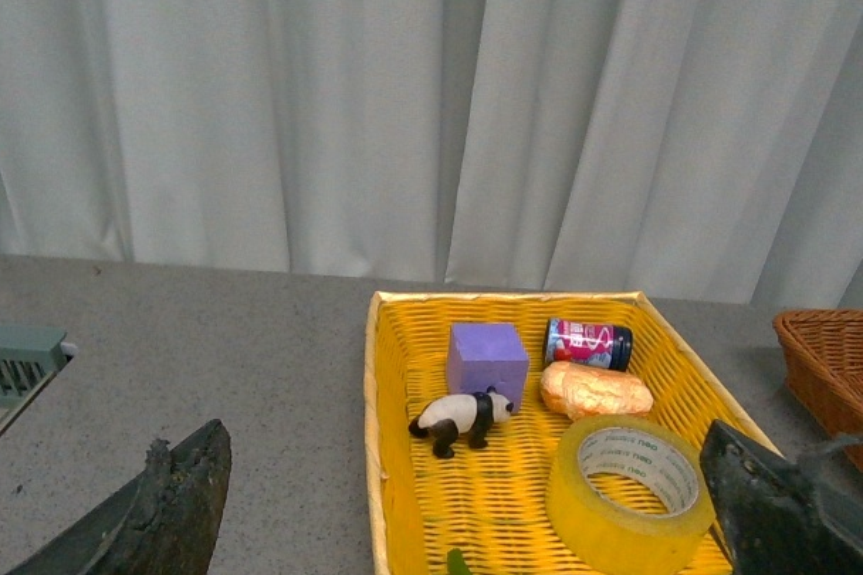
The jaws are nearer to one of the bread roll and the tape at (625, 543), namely the tape.
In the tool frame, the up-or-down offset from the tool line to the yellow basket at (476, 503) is 26.0 centimeters down.
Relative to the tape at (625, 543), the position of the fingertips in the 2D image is higher.
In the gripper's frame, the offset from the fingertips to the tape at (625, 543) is 12.9 centimeters right, 23.0 centimeters down and 16.7 centimeters forward.
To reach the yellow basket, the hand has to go right.
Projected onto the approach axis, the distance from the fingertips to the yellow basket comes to 23.0 centimeters.
